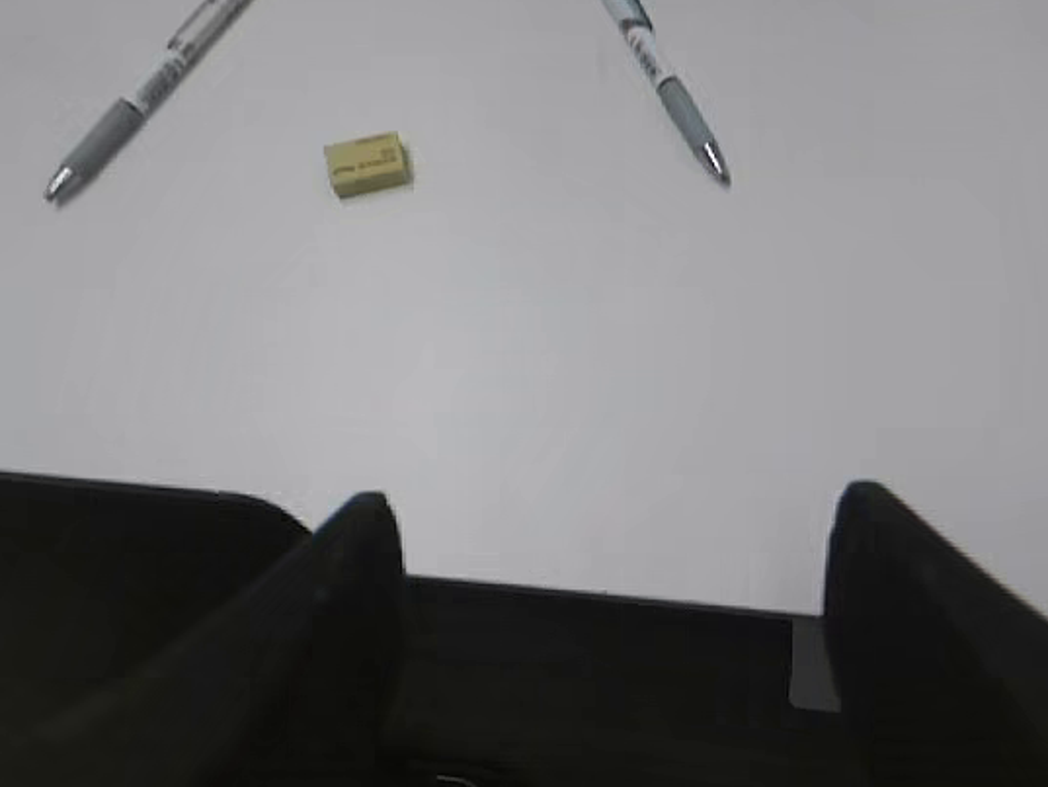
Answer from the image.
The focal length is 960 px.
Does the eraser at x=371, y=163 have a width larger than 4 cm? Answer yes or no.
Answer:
no
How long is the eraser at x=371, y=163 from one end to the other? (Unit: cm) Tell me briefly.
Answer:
It's 3.3 cm long.
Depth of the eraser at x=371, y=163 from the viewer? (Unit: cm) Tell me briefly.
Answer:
Depth: 40.7 cm.
